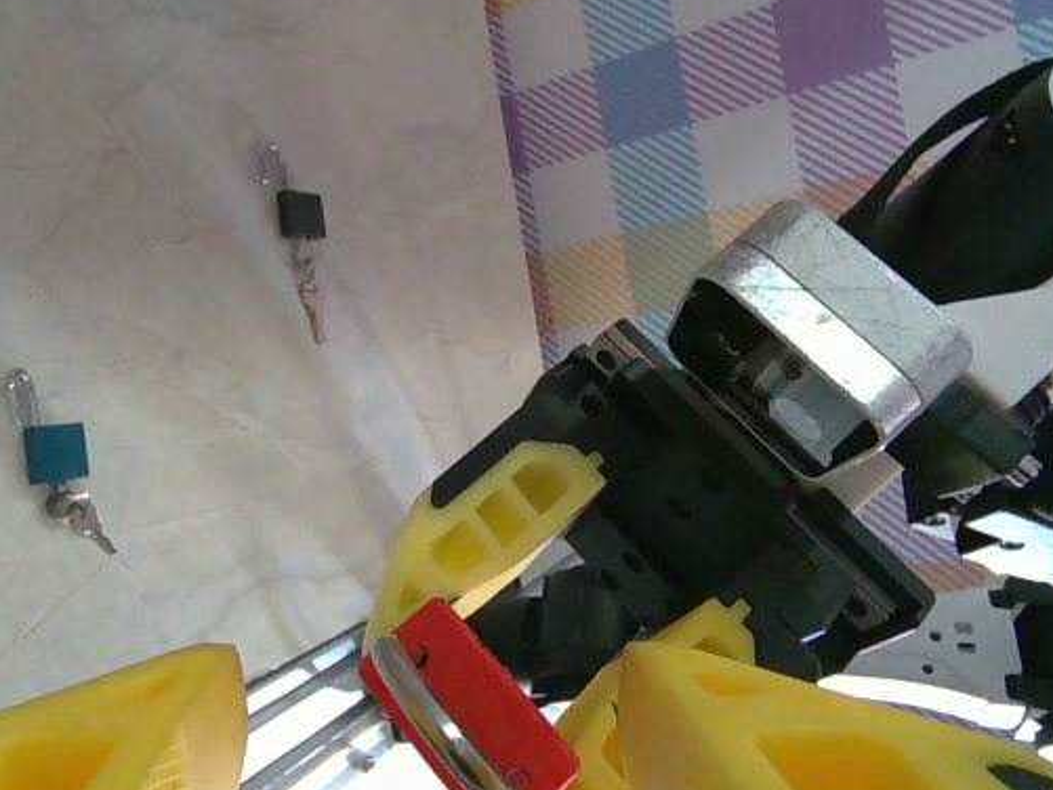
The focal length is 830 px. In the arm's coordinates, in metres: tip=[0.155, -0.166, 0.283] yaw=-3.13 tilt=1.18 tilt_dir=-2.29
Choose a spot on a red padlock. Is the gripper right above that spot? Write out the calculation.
Red padlock: at (465, 717)
Going straight down, the gripper lands: left of the image
Offset right in the image ~ 0.052 m
Offset up in the image ~ -0.010 m
Image right, in the arm's axes = (cos(yaw), sin(yaw)) = (cos(-3.13), sin(-3.13)) = (-1.000, -0.012)
Image up, in the arm's axes = (-sin(yaw), cos(yaw)) = (0.012, -1.000)
Move = offset right * image right + offset up * image up = 0.052 * (-1.000, -0.012) + (-0.010) * (0.012, -1.000) = (-0.052, 0.009) m
New position = tip + move = (0.155, -0.166) + (-0.052, 0.009) = (0.103, -0.157) m
Distance to move = sqrt((-0.052)**2 + 0.009**2) = 0.053 m
Lined up (within 0.02 m)? 0.053 >= 0.02, so no
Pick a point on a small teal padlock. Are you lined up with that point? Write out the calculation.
Small teal padlock: at (55, 450)
Going straight down, the gripper lands: left of the image
Offset right in the image ~ 0.124 m
Offset up in the image ~ 0.079 m
Image right, in the arm's axes = (cos(yaw), sin(yaw)) = (cos(-3.13), sin(-3.13)) = (-1.000, -0.012)
Image up, in the arm's axes = (-sin(yaw), cos(yaw)) = (0.012, -1.000)
Move = offset right * image right + offset up * image up = 0.124 * (-1.000, -0.012) + 0.079 * (0.012, -1.000) = (-0.123, -0.080) m
New position = tip + move = (0.155, -0.166) + (-0.123, -0.080) = (0.032, -0.246) m
Distance to move = sqrt((-0.123)**2 + (-0.080)**2) = 0.147 m
Lined up (within 0.02 m)? 0.147 >= 0.02, so no
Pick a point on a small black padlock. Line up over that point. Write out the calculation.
Small black padlock: at (301, 215)
Going straight down, the gripper lands: left of the image
Offset right in the image ~ 0.266 m
Offset up in the image ~ 0.251 m
Image right, in the arm's axes = (cos(yaw), sin(yaw)) = (cos(-3.13), sin(-3.13)) = (-1.000, -0.012)
Image up, in the arm's axes = (-sin(yaw), cos(yaw)) = (0.012, -1.000)
Move = offset right * image right + offset up * image up = 0.266 * (-1.000, -0.012) + 0.251 * (0.012, -1.000) = (-0.263, -0.254) m
New position = tip + move = (0.155, -0.166) + (-0.263, -0.254) = (-0.108, -0.420) m
Distance to move = sqrt((-0.263)**2 + (-0.254)**2) = 0.366 m
Lined up before moving (within 0.02 m)? 0.366 >= 0.02, so no
